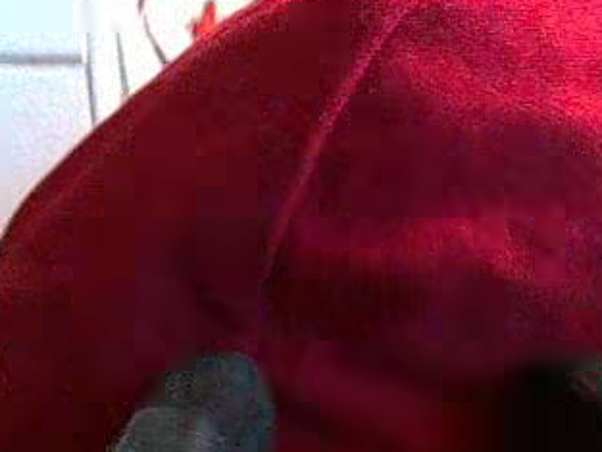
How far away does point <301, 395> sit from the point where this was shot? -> 10.4cm.
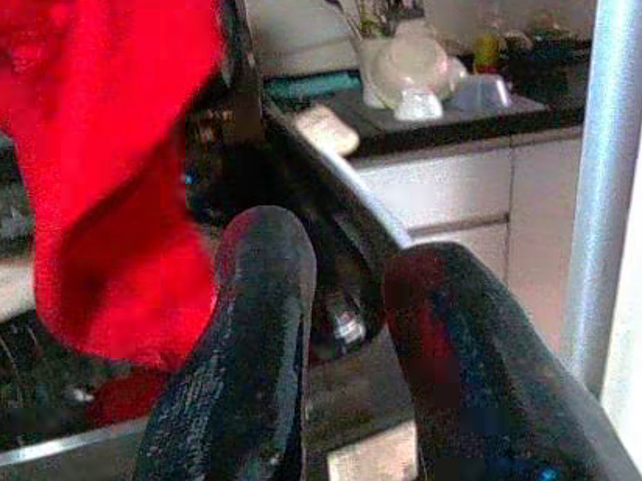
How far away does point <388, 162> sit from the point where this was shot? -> 85.4cm.
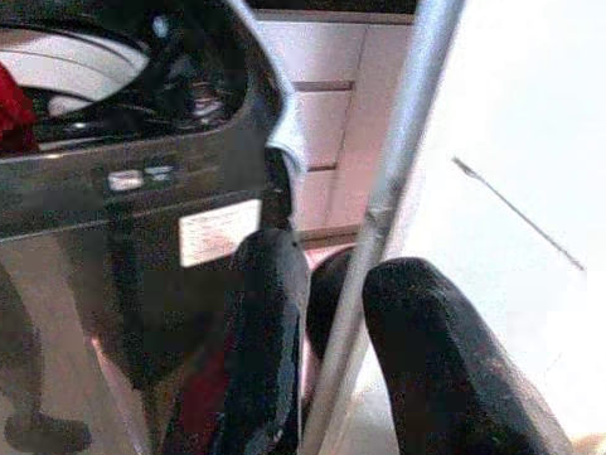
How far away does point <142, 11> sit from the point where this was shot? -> 47.8cm.
